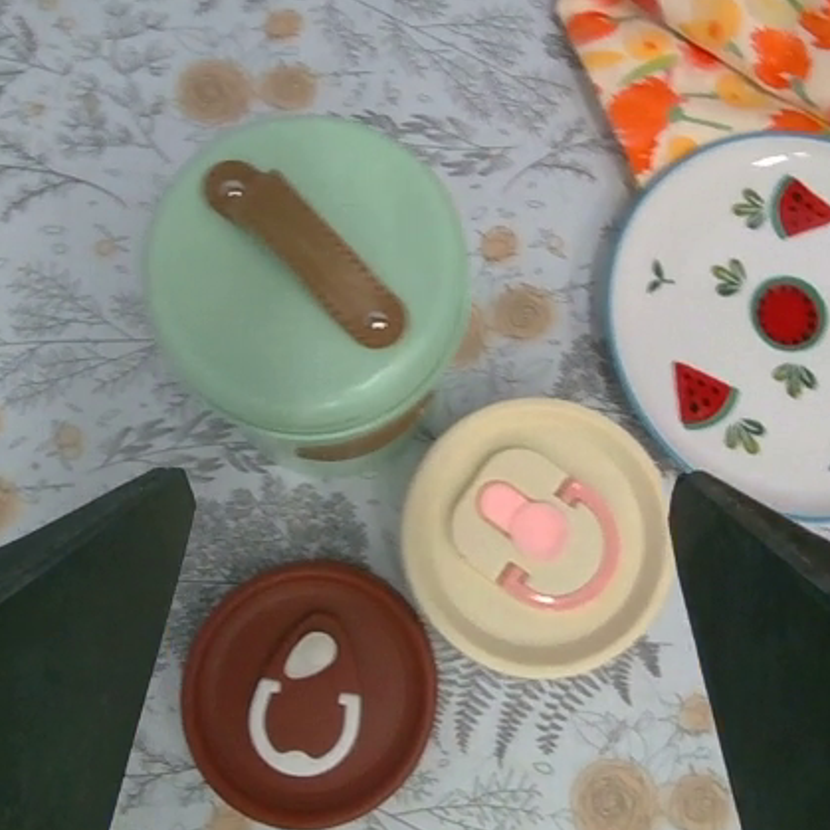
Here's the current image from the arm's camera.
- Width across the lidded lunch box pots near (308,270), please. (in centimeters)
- 10.6 cm
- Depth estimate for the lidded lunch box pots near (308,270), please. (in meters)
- 0.258 m
